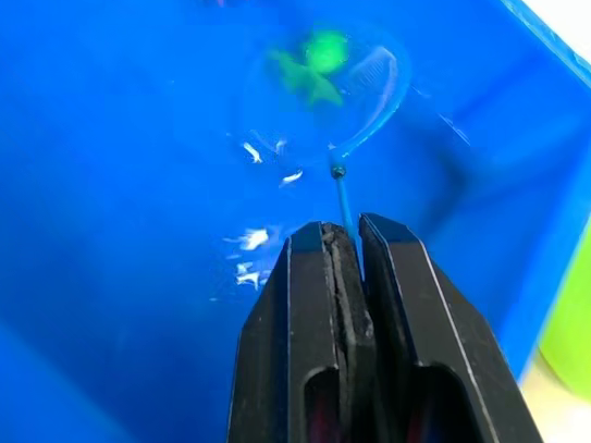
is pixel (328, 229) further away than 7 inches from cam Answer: No
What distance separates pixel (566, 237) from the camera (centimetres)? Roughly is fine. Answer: I'd say 13 centimetres.
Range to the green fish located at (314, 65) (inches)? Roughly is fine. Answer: Around 7 inches.
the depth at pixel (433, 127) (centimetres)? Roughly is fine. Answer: The depth is 19 centimetres.
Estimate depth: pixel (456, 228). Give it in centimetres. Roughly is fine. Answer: It's about 18 centimetres away.
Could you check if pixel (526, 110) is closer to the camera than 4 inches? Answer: No
